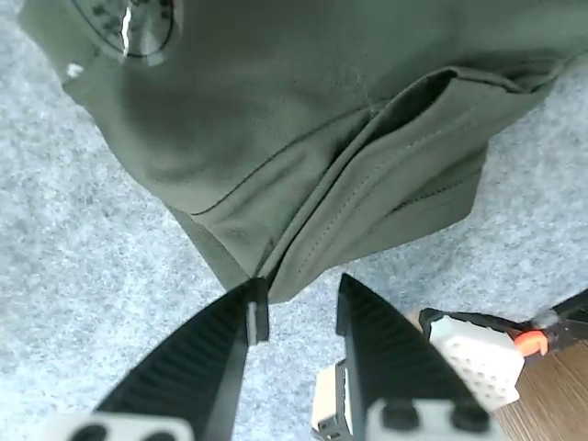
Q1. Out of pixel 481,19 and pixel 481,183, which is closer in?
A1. Pixel 481,19

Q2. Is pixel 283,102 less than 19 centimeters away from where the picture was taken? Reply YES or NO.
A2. YES

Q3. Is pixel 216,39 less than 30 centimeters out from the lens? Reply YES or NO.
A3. YES

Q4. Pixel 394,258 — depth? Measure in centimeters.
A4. Roughly 19.9 centimeters

